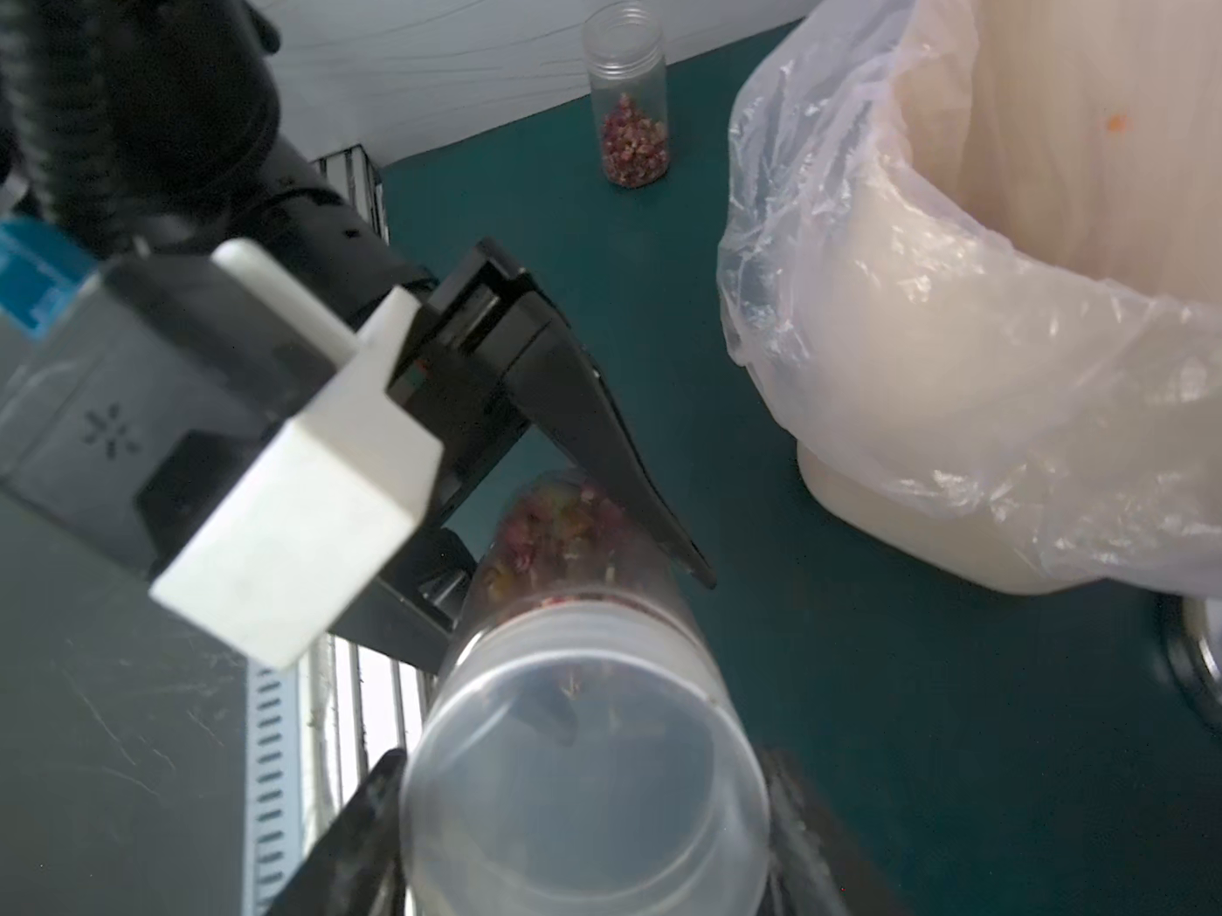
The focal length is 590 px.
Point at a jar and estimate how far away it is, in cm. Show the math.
Location: (624, 31)
Edge pixels: (592, 100), (666, 89)
Size in the image = √((666 - 592)² + (100 - 89)²) = 75 px
Physical size ≈ 6.3 cm
Distance from the camera = focal length × physical size / size in the image = 590 × 6.3 / 75 = 49.6 cm
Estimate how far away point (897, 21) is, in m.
0.215
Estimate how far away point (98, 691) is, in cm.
45.0
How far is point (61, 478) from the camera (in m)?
0.068
